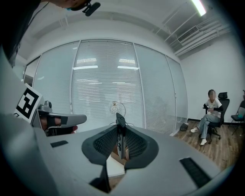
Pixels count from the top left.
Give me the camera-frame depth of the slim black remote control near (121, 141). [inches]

About 3.8 in.

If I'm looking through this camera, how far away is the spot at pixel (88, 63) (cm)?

Somewhere near 76.8 cm.

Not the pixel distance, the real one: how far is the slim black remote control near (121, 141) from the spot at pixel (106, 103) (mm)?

739 mm

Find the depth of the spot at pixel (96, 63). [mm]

That's 800 mm.

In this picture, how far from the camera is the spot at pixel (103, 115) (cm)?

The depth is 77.7 cm.

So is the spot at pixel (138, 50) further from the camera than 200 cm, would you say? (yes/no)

No

